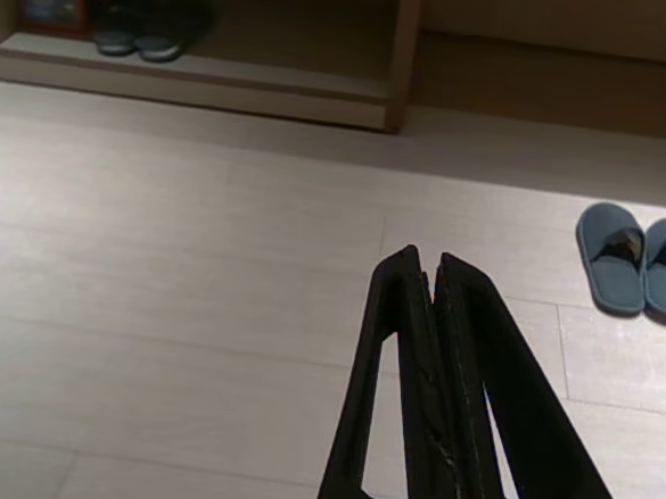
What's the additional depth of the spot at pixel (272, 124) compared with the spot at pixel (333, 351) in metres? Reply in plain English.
Relative to the camera, the spot at pixel (272, 124) is deeper than the spot at pixel (333, 351) by 0.47 metres.

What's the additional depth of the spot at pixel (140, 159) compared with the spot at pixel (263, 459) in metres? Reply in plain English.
Relative to the camera, the spot at pixel (140, 159) is deeper than the spot at pixel (263, 459) by 0.49 metres.

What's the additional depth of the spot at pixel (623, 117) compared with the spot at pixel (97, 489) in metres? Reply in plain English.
Relative to the camera, the spot at pixel (623, 117) is deeper than the spot at pixel (97, 489) by 0.77 metres.

